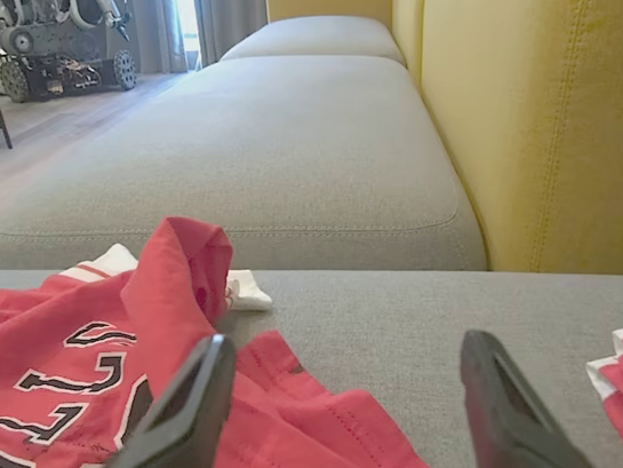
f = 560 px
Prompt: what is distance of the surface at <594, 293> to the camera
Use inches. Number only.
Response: 14.4

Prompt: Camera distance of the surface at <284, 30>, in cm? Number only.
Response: 226.1

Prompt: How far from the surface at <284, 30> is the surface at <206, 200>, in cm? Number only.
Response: 179.2

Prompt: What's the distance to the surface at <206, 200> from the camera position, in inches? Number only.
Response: 24.6

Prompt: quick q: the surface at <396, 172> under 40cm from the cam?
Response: No.

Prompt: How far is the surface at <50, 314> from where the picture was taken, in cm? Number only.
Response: 29.9

